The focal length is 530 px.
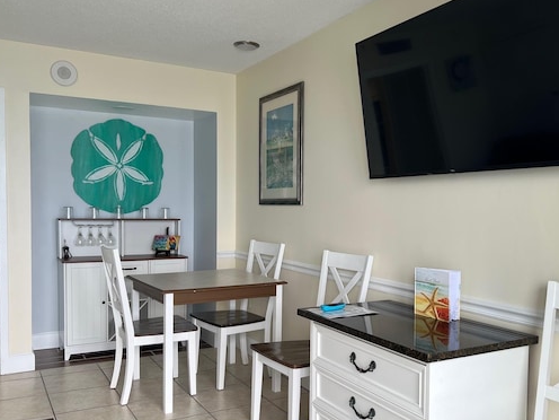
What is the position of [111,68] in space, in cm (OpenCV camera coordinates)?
(-135, -114, 442)

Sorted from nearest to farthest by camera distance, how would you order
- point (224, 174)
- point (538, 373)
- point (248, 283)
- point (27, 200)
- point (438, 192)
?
1. point (538, 373)
2. point (438, 192)
3. point (248, 283)
4. point (27, 200)
5. point (224, 174)

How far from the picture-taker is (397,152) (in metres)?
2.77

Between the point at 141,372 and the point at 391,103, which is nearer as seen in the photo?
the point at 391,103

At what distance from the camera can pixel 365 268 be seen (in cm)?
301

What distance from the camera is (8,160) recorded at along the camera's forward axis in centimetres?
403

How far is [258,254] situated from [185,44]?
1.66 m

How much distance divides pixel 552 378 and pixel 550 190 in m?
0.74

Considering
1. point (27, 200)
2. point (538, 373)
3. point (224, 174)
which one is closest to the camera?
point (538, 373)

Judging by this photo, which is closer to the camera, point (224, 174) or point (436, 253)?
point (436, 253)

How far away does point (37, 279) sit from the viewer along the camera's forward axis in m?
4.77

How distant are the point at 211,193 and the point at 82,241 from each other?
1217 millimetres

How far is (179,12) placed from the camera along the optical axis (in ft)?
11.0

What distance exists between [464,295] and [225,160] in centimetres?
288

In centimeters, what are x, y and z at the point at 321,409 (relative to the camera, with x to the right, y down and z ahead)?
(20, 93, 245)

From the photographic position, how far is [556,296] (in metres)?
1.91

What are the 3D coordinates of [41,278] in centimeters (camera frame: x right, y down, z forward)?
(-209, 60, 478)

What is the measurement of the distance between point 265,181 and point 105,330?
1.85m

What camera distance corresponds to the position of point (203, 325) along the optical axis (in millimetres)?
3714

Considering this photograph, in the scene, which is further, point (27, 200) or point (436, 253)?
point (27, 200)

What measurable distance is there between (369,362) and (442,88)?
1265 millimetres

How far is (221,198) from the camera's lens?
4.81m

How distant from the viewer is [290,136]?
3.91 metres
